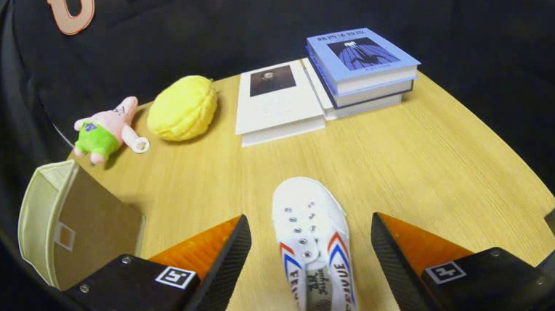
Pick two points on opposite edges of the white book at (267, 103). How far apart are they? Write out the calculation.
True span ≈ 16.3 cm
Opposite edges: (237, 111), (314, 92)
Apparent span = √((314 − 237)² + (111 − 92)²) = 79 px
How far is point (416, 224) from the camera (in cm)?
24.3
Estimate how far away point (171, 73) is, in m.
0.712
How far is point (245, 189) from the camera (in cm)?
34.3
